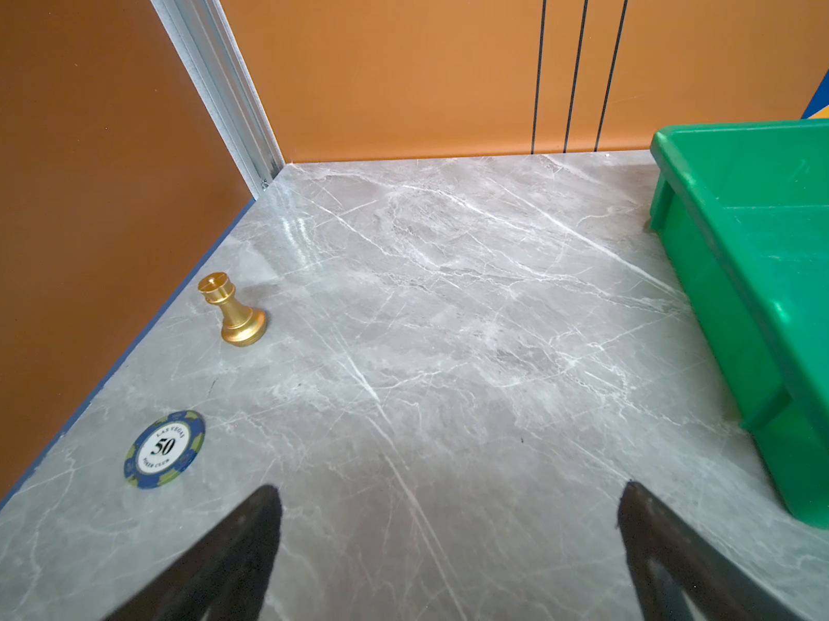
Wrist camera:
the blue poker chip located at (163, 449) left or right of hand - Left.
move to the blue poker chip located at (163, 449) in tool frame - Left: 16.0 cm, down: 6.6 cm, forward: 7.6 cm.
